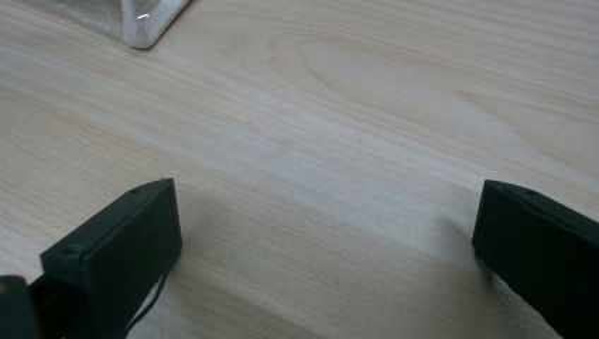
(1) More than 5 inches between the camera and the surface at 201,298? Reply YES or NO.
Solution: NO
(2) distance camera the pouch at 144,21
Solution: Approximately 5.4 inches.
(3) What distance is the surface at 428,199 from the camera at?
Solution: It's about 4.1 inches away.
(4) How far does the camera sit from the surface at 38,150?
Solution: Somewhere near 4.4 inches.
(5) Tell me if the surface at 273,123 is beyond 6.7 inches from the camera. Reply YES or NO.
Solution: NO
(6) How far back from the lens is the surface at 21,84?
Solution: Estimated at 5.0 inches.
